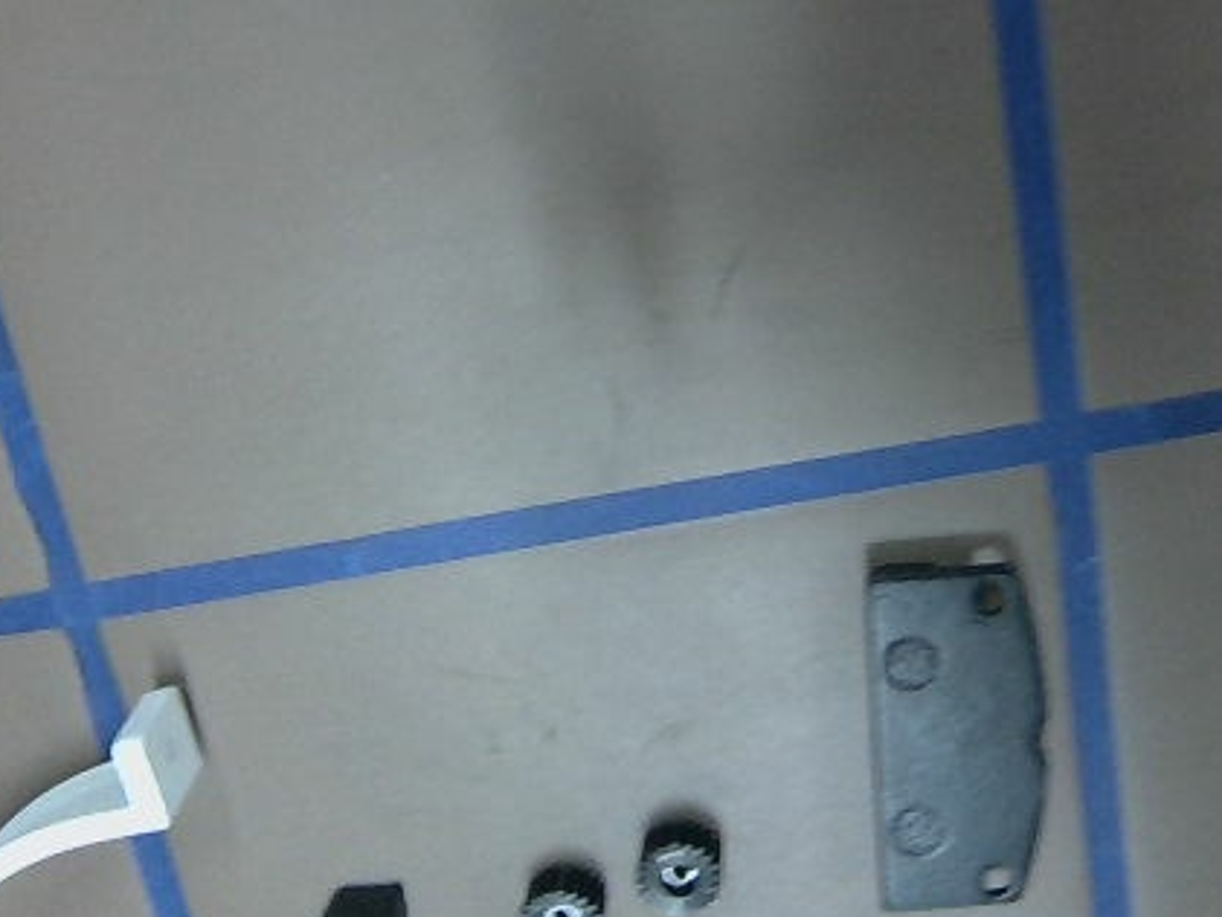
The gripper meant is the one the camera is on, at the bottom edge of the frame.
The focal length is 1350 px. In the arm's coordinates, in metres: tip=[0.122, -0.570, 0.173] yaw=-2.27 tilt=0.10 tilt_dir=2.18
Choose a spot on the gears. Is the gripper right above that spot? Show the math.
Gears: at (564, 912)
Spot straight below the gripper: (780, 513)
Offset right in the image: about -0.057 m
Offset up in the image: about -0.112 m
Image right, in the arm's axes = (cos(yaw), sin(yaw)) = (cos(-2.27), sin(-2.27)) = (-0.644, -0.765)
Image up, in the arm's axes = (-sin(yaw), cos(yaw)) = (0.765, -0.644)
Move = offset right * image right + offset up * image up = -0.057 * (-0.644, -0.765) + (-0.112) * (0.765, -0.644) = (-0.049, 0.116) m
Goal = tip + move = (0.122, -0.570) + (-0.049, 0.116) = (0.073, -0.454) m
Distance to move = sqrt((-0.049)^2 + 0.116^2) = 0.126 m
Lined up (within 0.02 m)? 0.126 >= 0.02, so no
